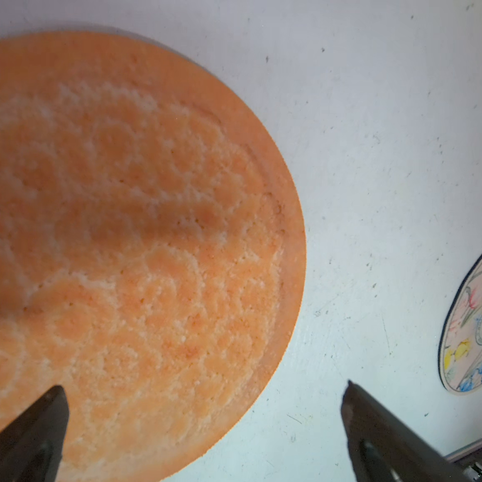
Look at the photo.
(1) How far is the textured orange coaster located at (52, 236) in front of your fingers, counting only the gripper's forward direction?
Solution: Roughly 4.2 centimetres
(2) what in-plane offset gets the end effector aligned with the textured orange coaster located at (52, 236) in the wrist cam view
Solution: Left: 6.1 centimetres and up: 3.9 centimetres
